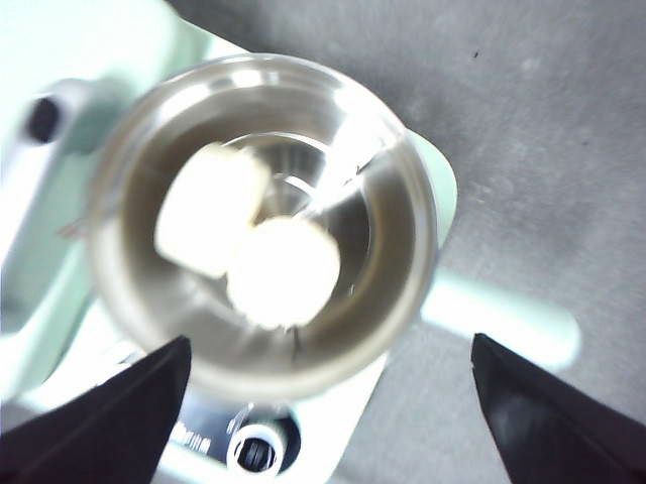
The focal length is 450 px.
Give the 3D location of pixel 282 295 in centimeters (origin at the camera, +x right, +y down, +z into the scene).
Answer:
(-2.3, 2.6, 21.2)

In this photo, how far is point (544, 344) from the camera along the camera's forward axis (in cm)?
21.8

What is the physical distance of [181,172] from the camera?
205 mm

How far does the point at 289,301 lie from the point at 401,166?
8.0 centimetres

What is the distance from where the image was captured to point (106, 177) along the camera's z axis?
188 mm

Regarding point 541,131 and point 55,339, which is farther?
point 541,131

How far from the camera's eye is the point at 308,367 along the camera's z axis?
0.201 metres

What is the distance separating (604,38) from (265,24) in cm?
24.5

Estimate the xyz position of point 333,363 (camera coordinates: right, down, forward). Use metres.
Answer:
(0.001, 0.054, 0.200)

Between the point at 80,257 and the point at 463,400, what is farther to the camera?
the point at 463,400

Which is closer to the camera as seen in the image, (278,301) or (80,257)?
(278,301)

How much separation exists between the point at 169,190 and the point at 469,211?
0.217 m

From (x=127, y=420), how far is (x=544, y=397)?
81 mm

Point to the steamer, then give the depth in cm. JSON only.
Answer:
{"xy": [265, 224], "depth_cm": 21.2}

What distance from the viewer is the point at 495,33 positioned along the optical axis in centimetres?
32.9

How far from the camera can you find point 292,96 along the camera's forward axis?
7.58 inches

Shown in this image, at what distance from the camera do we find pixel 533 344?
219mm

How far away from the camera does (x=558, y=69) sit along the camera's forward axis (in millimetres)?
332
